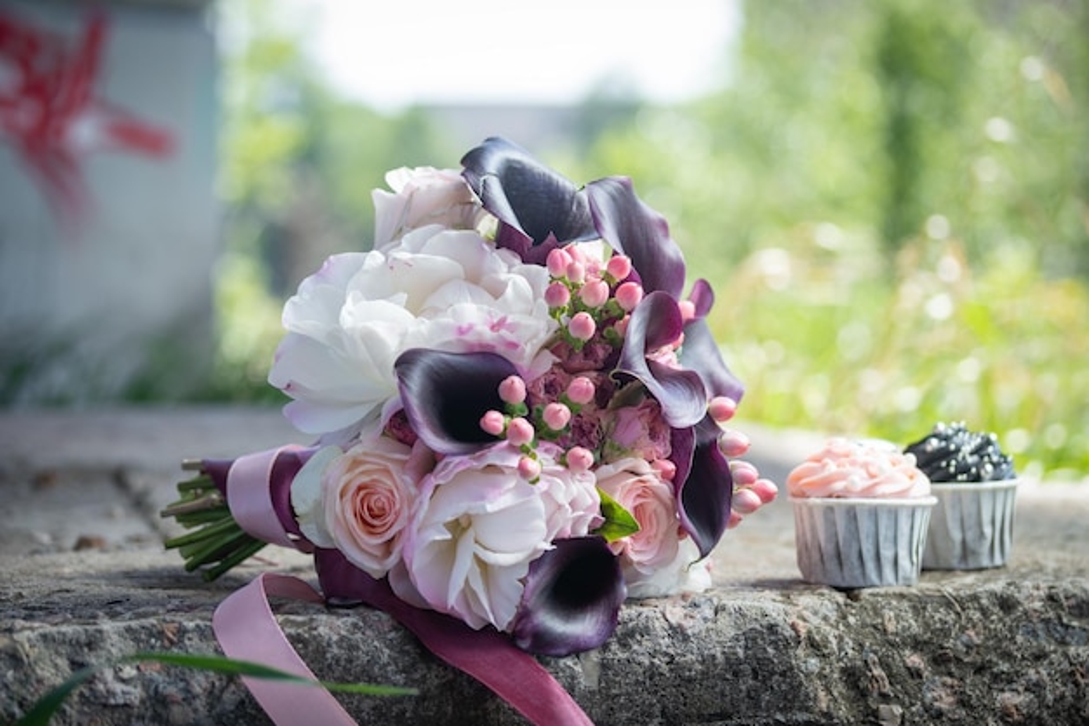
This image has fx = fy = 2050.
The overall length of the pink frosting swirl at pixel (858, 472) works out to 6.2 centimeters.
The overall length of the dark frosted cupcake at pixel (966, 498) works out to 7.0 centimeters.
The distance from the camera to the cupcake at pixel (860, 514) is 91.9 centimeters.
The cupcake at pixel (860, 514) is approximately 6.4 centimeters in width.
